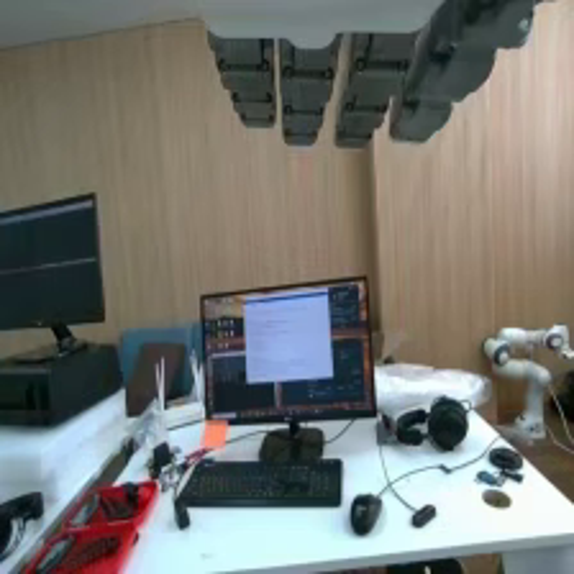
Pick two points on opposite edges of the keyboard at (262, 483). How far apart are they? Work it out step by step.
Actual size ≈ 42.6 cm
Endpoints: (185, 485), (339, 482)
Size in the image = √((339 − 185)² + (485 − 482)²) = 154 px
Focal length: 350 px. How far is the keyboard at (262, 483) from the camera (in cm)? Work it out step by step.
Distance from the camera = focal length × actual size / size in the image = 350 × 42.6 / 154 = 96.8 cm
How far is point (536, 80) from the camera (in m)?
2.501
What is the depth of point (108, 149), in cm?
269.2
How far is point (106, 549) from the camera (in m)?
0.787
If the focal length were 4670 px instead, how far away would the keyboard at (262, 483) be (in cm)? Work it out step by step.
Distance from the camera = focal length × actual size / size in the image = 4670 × 42.6 / 154 = 1291.8 cm
